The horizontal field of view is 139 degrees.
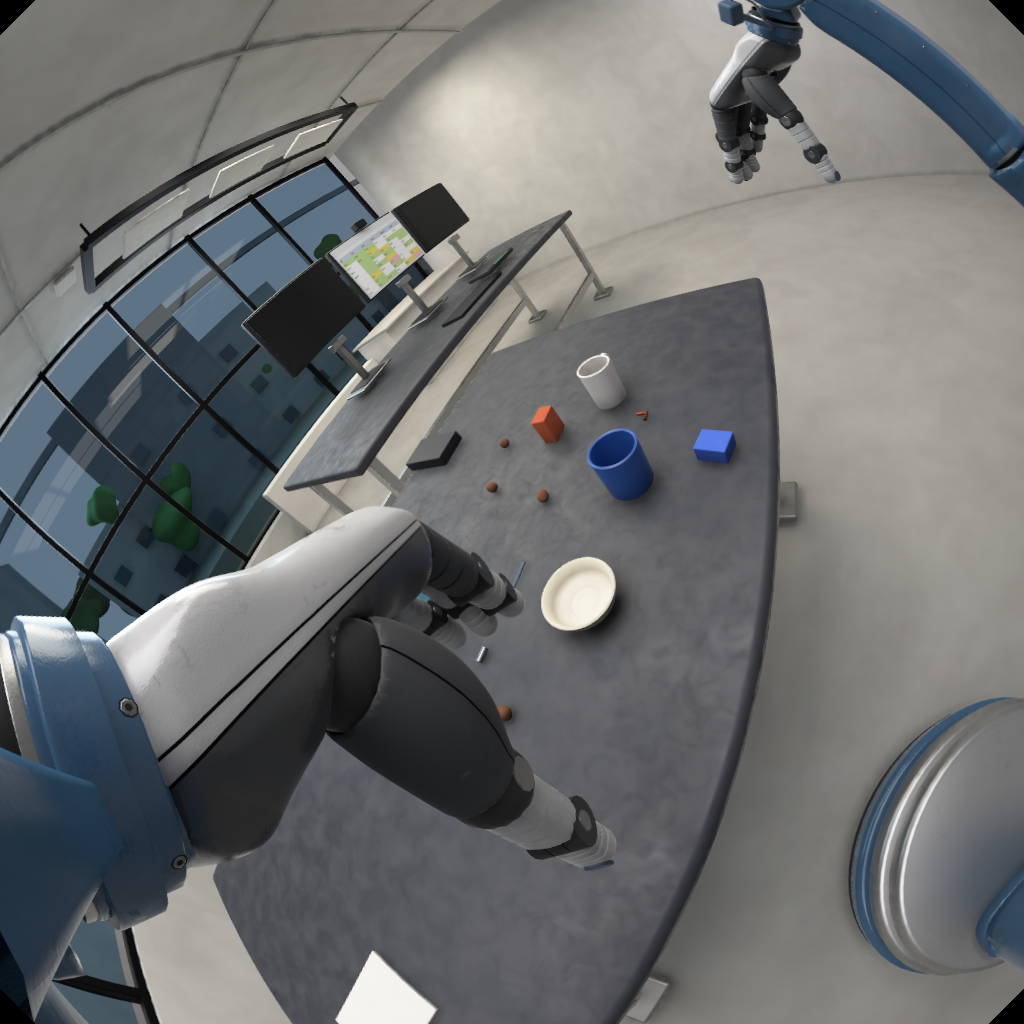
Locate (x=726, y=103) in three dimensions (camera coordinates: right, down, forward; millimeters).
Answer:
(261, -498, 290)

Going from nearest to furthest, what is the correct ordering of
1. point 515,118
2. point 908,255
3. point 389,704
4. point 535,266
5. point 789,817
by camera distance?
point 389,704 < point 789,817 < point 908,255 < point 515,118 < point 535,266

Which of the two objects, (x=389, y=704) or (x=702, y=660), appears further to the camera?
(x=702, y=660)

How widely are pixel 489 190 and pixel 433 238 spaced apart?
7.872 feet

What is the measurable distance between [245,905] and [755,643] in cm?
100.3

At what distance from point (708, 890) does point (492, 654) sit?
87.1 cm

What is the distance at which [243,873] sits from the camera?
502 millimetres

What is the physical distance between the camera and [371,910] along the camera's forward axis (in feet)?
1.20

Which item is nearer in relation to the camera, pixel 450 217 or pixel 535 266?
pixel 450 217

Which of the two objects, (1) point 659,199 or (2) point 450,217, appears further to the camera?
(1) point 659,199

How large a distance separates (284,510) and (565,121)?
4.52 meters

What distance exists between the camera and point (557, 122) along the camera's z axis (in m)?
2.89

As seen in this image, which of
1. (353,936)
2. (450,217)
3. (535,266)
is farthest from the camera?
(535,266)

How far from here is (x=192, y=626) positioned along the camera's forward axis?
63 millimetres

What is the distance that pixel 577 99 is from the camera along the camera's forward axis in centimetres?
260.5

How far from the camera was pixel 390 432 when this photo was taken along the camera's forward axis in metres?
1.48

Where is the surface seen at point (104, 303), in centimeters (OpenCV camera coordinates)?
(-334.5, -171.2, 198.2)

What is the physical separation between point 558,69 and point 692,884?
496.5 cm

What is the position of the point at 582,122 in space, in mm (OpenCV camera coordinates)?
(684, -3778, 2812)

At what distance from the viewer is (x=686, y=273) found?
2509 mm

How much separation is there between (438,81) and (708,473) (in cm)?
506.7

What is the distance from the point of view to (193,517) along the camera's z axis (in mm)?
2758

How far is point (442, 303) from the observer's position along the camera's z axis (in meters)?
2.31
